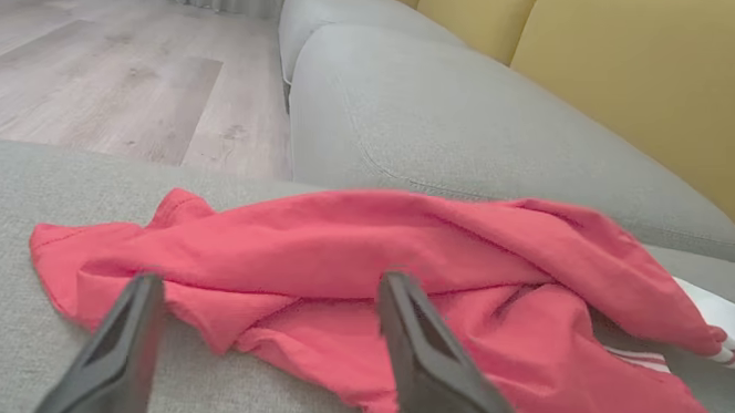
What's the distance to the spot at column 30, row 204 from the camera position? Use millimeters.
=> 318 mm
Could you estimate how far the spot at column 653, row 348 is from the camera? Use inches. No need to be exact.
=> 13 in
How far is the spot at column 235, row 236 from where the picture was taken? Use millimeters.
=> 267 mm
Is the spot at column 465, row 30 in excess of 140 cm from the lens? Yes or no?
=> yes
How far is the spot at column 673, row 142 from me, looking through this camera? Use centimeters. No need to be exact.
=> 103 cm
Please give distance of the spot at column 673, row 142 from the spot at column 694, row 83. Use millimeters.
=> 102 mm
